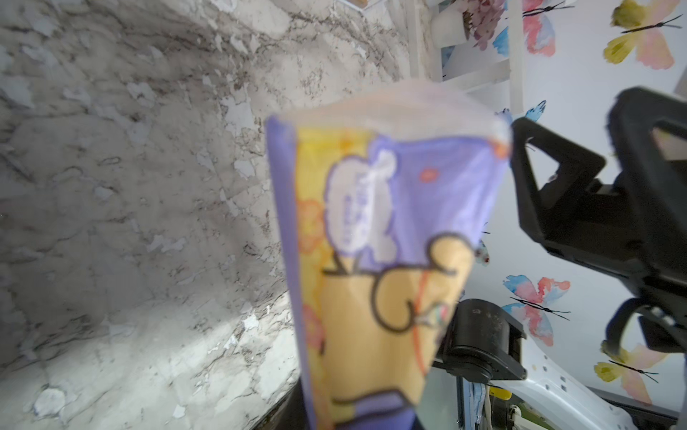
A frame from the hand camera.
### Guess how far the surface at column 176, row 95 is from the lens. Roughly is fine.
14 cm.

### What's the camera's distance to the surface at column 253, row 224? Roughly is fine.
18 cm.

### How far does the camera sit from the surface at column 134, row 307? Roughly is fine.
13 cm.

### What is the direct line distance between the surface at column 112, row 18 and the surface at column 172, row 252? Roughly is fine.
12 cm.

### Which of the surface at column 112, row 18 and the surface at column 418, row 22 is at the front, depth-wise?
The surface at column 112, row 18.

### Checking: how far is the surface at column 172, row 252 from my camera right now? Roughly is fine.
14 cm.

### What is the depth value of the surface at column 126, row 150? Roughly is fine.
12 cm.

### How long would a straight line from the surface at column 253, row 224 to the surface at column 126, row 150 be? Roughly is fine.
8 cm.

